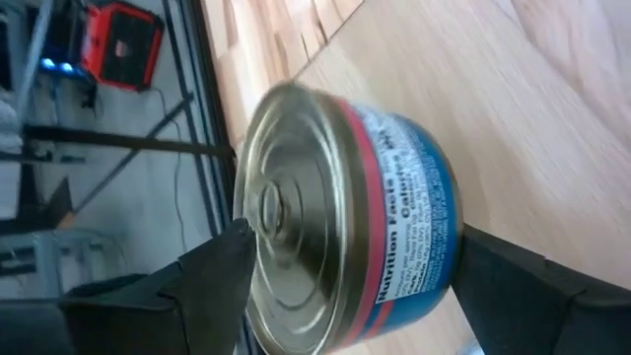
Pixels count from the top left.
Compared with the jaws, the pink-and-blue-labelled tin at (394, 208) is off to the right.
